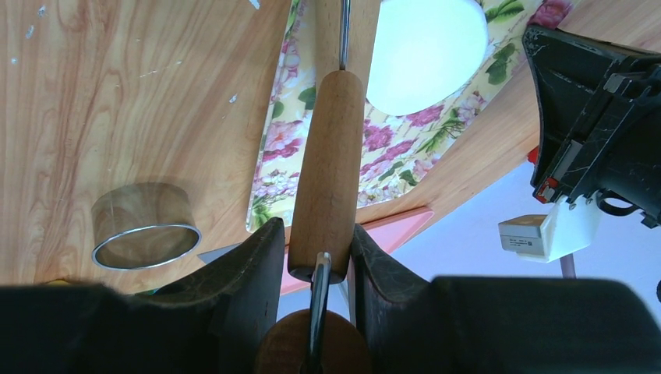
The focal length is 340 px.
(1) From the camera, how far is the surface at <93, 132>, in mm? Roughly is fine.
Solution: 182
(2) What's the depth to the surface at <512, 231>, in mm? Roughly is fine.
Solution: 268
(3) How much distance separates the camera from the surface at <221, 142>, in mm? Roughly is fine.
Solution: 231
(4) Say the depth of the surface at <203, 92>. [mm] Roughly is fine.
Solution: 190
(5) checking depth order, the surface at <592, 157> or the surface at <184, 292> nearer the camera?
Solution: surface at <184, 292>
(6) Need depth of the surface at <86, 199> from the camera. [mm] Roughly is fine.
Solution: 224
